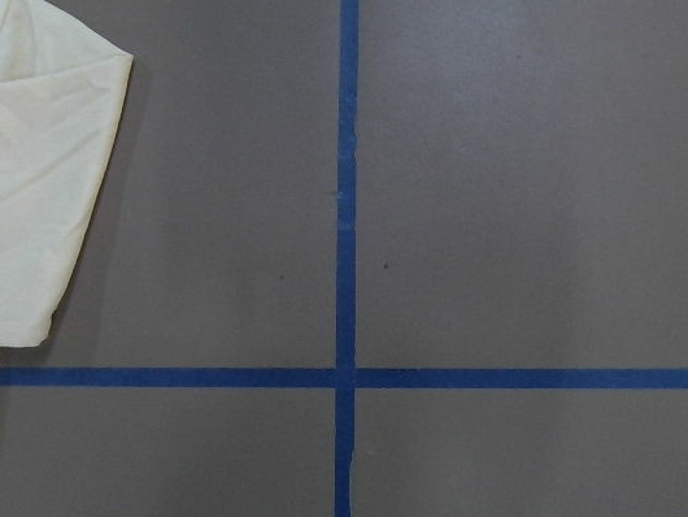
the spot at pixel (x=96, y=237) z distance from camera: 0.325 meters
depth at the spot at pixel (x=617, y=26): 0.312 meters
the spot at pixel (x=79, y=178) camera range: 0.321 meters
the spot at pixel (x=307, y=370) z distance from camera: 0.307 meters
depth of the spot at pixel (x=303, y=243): 0.315 meters
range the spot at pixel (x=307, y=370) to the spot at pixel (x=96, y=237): 0.134 meters
